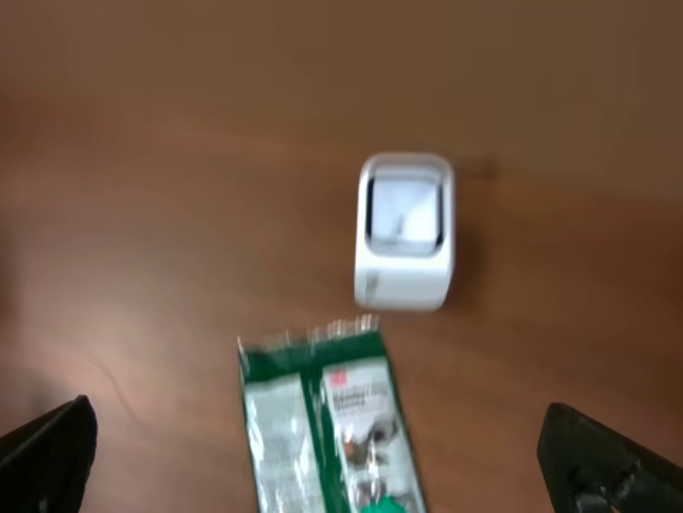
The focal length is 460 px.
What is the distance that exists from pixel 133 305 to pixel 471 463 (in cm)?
35.6

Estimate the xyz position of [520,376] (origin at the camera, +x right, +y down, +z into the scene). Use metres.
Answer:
(0.161, 0.109, 0.426)

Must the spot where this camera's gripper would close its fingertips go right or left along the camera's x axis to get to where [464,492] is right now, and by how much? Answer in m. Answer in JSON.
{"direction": "right", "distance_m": 0.104}

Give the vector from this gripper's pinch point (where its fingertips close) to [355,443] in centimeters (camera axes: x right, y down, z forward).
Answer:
(1.6, 11.9, 28.5)

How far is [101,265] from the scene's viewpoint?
1.631ft

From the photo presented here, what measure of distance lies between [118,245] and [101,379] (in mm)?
157

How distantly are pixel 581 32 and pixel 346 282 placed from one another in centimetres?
31.1

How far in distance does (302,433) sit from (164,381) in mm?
142

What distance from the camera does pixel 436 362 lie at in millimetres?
434

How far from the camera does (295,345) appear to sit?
442mm

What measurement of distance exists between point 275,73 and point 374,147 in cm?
15.2

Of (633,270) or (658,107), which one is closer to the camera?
(658,107)

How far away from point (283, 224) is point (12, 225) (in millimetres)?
330

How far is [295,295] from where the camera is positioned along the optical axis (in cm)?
47.4

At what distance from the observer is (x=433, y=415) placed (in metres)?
0.407

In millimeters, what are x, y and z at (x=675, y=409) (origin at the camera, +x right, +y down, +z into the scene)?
(286, 132, 409)

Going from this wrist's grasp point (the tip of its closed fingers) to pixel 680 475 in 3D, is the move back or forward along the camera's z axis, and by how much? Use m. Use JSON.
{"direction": "back", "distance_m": 0.028}

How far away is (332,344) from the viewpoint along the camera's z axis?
440 mm

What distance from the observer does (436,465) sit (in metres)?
0.385

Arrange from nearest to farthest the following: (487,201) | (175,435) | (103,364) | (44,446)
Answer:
(44,446), (175,435), (103,364), (487,201)

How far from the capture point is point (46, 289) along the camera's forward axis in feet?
1.577

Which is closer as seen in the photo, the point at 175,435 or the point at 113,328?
the point at 175,435

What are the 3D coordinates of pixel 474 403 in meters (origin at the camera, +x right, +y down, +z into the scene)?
(0.117, 0.130, 0.412)

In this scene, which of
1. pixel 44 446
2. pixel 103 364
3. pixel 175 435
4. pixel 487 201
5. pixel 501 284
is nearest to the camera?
pixel 44 446

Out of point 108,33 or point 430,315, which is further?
point 108,33

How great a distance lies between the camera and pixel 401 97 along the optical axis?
1.704 feet

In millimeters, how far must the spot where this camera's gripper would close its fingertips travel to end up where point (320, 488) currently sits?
309
